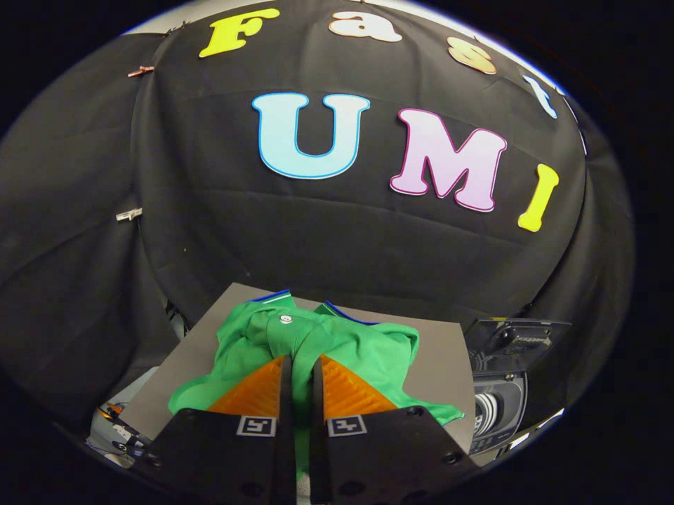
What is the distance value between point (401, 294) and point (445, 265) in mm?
210

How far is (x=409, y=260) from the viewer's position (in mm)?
763

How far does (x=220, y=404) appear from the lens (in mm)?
70

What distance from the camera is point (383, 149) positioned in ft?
1.941

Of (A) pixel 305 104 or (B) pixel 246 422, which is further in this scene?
(A) pixel 305 104

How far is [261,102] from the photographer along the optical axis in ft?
1.677

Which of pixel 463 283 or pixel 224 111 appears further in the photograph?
pixel 463 283

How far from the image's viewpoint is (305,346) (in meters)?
0.135

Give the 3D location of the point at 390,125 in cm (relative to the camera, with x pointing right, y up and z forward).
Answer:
(16.7, 41.3, 55.1)

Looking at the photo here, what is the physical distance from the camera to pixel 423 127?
541 millimetres

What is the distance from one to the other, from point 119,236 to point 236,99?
0.676 meters

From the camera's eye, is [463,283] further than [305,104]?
Yes

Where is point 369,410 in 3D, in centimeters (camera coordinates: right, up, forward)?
(1.8, -7.8, 7.7)

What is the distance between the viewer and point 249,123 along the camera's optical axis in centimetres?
54.8

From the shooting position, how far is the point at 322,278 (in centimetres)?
82.0

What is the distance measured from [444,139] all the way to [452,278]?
55.1cm

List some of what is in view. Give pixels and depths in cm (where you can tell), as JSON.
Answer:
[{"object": "grey board", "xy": [447, 358], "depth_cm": 26.6}, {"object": "dark washing machine", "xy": [500, 407]}, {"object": "green shirt", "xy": [335, 347]}]

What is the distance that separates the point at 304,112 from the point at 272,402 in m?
0.709
